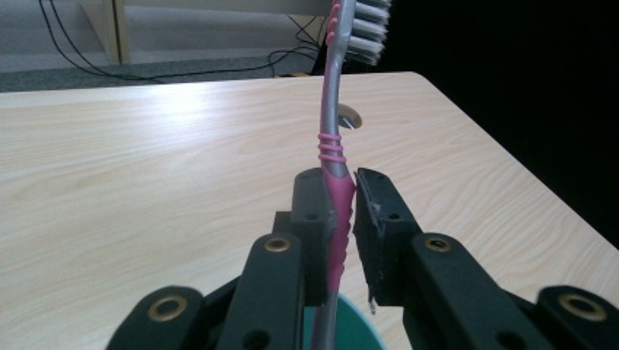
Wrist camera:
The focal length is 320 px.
What's farther from the viewpoint: the toothbrush at 335,183 or the surface at 583,209? -> The surface at 583,209
How far does the surface at 135,80 lie from the point of view of this shot? No need to be exact. -> Approximately 49 inches
How far does the camera sit from the surface at 22,31? No need to be exact. -> Approximately 47 inches
